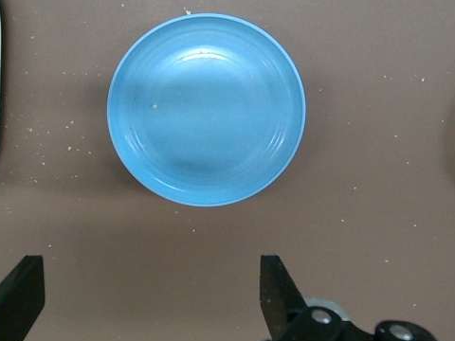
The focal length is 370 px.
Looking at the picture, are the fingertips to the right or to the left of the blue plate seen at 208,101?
left
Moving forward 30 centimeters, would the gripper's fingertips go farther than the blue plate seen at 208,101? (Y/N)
Y
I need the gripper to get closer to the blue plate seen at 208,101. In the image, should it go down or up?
up
